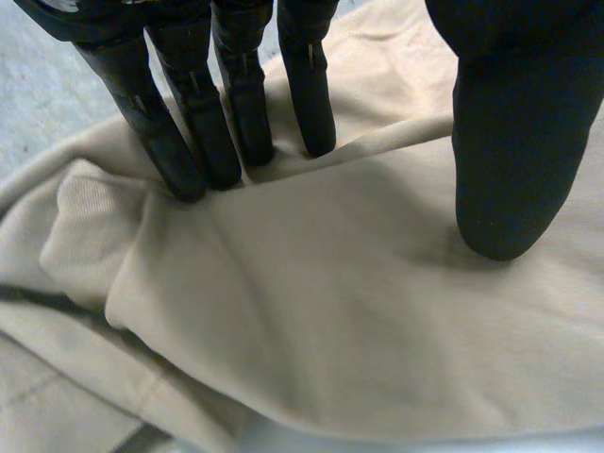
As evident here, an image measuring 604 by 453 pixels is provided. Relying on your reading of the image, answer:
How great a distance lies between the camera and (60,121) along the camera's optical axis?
1.750ft

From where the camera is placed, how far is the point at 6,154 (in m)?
0.514

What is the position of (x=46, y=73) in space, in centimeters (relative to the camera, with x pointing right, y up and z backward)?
(-35.5, 21.7, -50.9)

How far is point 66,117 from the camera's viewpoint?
536 millimetres

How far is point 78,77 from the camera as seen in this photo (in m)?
0.529

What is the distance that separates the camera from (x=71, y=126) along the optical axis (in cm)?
54.2

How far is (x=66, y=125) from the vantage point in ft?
1.768

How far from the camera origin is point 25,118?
1.680 feet

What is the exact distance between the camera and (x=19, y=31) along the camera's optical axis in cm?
48.3

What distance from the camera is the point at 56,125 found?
532 mm
